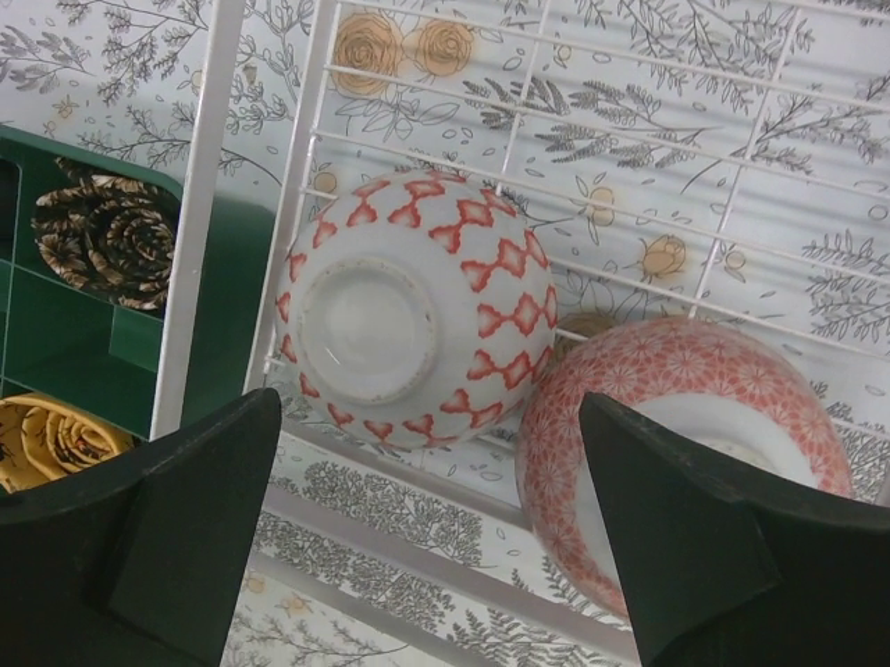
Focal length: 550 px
camera depth of the whitish patterned bowl at (415, 323): 181 millimetres
the whitish patterned bowl at (415, 323) grasp width: 100 millimetres
